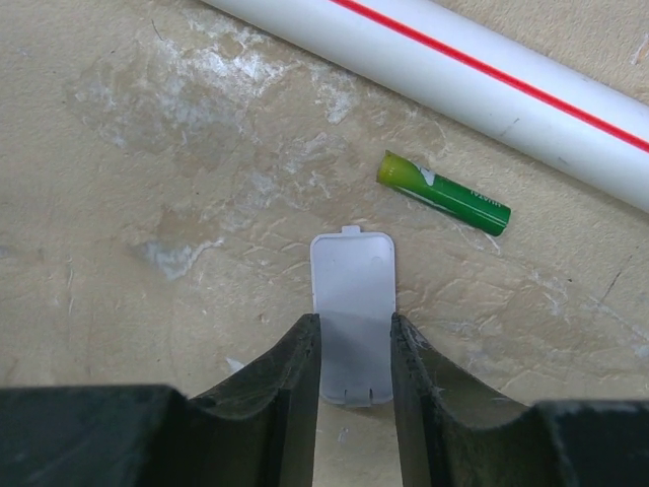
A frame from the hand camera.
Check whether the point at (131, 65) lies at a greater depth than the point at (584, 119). Yes
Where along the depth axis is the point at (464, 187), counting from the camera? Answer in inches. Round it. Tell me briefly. Close to 5 inches.
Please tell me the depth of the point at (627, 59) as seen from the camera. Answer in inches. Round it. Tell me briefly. Roughly 5 inches.
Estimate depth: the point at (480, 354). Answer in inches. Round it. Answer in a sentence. It's 6 inches away.
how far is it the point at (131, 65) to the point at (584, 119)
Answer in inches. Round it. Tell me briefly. ~5 inches
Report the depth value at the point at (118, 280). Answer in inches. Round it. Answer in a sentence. The camera is 6 inches from the point at (118, 280).
